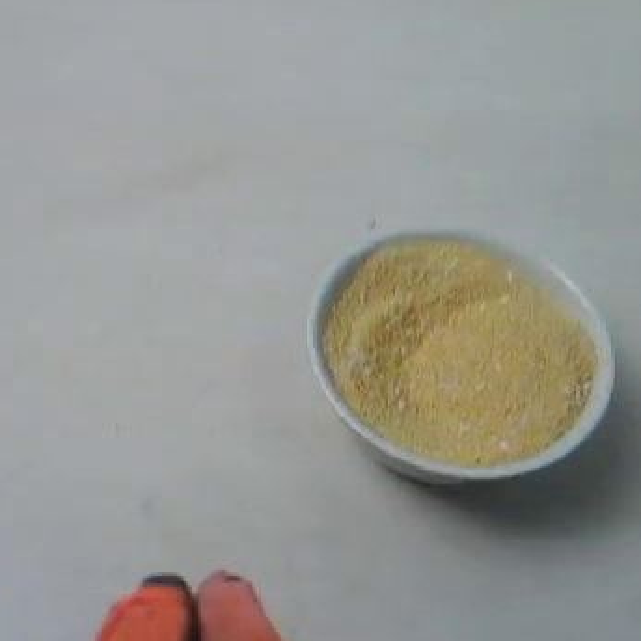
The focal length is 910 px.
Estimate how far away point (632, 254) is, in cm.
47.2
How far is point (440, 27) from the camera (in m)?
0.557
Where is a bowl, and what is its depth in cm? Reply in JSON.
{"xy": [425, 470], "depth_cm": 36.1}
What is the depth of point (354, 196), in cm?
49.6
